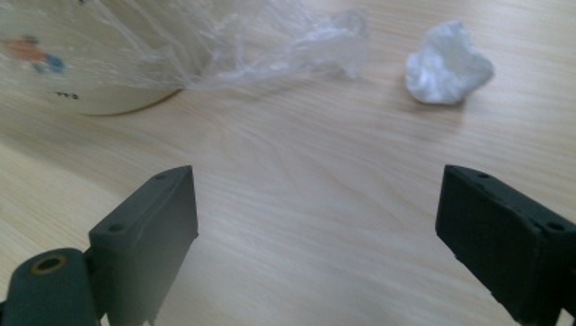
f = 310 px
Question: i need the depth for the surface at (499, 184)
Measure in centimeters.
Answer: ~8.3cm

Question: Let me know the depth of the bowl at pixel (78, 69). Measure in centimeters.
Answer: ~17.6cm

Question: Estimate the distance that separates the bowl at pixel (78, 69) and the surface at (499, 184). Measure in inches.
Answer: ~8.2in

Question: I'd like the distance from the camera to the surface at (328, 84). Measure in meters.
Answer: ~0.226m

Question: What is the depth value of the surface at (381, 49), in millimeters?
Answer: ~248mm

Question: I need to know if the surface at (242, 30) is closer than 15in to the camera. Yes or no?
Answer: Yes

